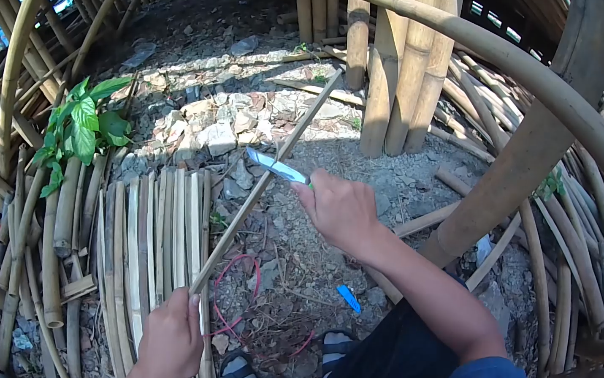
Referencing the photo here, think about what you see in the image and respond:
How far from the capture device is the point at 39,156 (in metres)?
0.68

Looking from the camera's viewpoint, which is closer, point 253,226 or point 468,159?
point 253,226

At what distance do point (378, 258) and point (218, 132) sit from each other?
90.7 centimetres

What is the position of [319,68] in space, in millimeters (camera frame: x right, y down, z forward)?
(105, -644, 1290)

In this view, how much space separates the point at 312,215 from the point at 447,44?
2.252 feet

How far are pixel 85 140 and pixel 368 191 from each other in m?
1.04

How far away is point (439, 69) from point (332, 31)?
991 millimetres

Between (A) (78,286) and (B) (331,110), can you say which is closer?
(A) (78,286)

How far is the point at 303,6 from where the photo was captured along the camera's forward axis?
1.27 meters

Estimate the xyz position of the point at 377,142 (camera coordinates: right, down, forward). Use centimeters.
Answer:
(27.0, -16.9, 89.7)

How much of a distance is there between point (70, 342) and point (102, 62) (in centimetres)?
205.4

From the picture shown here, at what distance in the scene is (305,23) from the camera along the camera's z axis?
4.468 ft

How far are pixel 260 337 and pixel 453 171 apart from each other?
923 millimetres

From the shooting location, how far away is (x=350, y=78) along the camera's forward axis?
1.20 m

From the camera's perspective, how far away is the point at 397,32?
55.1 centimetres

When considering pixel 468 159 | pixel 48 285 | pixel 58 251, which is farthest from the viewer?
pixel 468 159

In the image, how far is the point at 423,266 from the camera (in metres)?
0.29

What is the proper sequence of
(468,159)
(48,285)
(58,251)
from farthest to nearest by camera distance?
(468,159) → (58,251) → (48,285)

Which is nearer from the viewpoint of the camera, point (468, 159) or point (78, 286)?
point (78, 286)

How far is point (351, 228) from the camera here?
0.32 meters

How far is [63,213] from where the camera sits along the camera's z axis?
0.63 m

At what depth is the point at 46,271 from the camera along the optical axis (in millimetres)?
510

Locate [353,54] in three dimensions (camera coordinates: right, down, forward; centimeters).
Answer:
(25.4, -62.5, 108.0)
